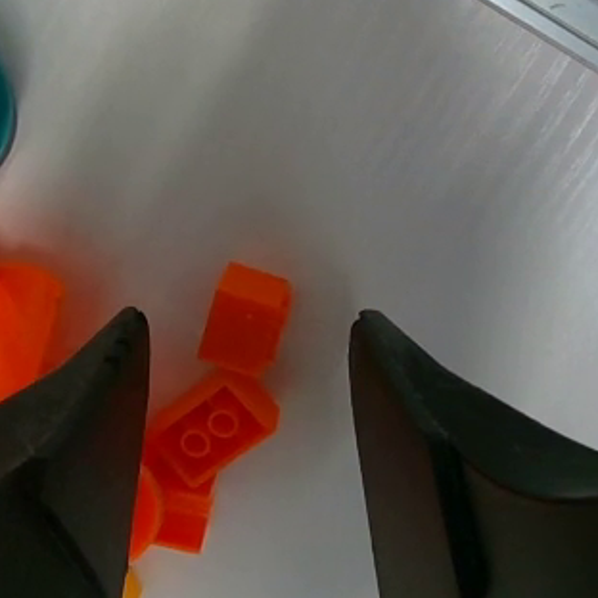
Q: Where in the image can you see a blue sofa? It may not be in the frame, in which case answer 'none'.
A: none
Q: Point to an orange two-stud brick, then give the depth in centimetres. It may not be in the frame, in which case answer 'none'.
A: (207, 434), 15.8 cm
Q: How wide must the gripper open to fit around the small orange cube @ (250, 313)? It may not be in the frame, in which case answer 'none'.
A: 1.5 cm wide.
